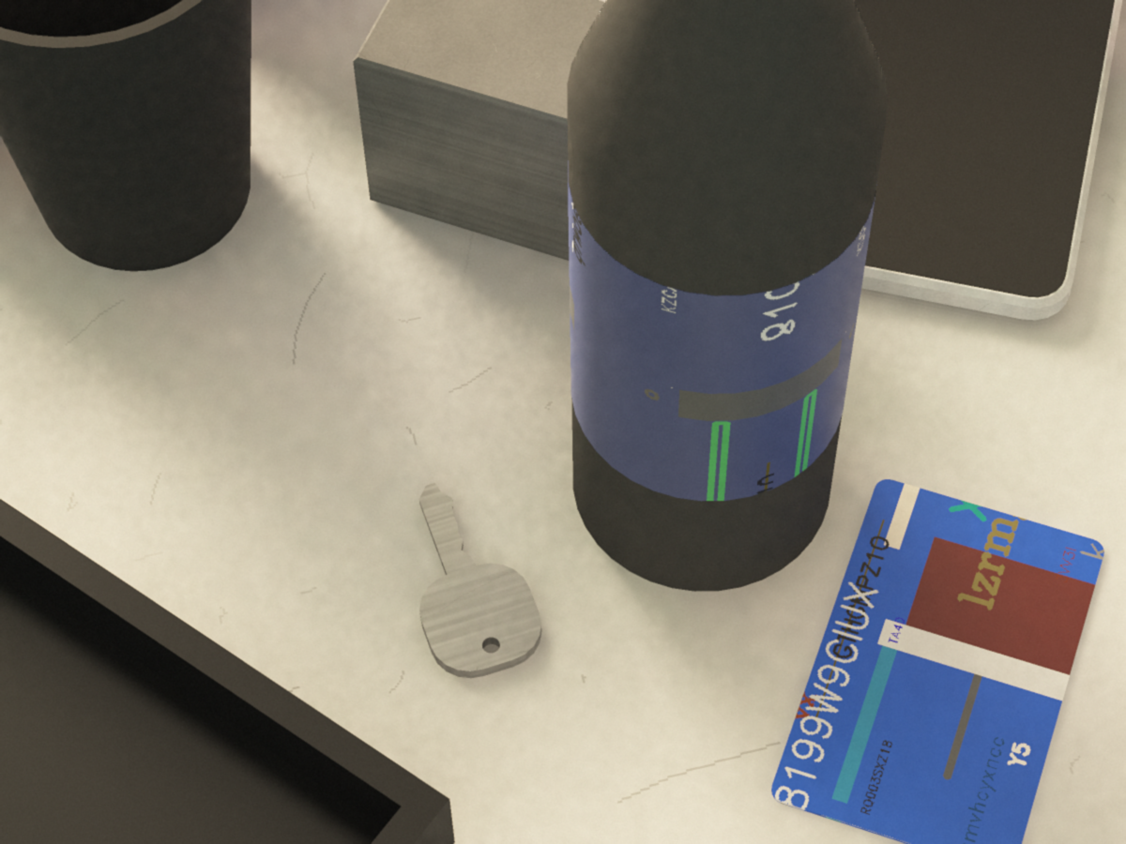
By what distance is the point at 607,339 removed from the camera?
0.51 m

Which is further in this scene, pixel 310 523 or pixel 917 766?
pixel 310 523

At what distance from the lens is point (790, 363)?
50.3 centimetres

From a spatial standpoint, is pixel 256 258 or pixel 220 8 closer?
pixel 220 8

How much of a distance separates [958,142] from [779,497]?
132 mm

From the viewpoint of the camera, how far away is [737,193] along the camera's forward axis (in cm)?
45.5

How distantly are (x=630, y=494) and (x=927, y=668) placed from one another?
0.08m

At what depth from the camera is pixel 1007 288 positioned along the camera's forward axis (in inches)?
24.00

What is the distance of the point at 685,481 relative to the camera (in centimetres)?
53.6

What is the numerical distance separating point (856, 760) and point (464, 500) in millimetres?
109

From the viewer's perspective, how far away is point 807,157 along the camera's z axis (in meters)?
0.46

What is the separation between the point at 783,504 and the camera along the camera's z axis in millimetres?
552

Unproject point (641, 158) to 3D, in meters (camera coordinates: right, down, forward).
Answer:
(0.014, -0.047, 0.457)

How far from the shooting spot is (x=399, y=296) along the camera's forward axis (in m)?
0.62

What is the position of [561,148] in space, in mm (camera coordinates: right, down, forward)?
(0, -63, 589)

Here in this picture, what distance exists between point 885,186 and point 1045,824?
0.551 ft
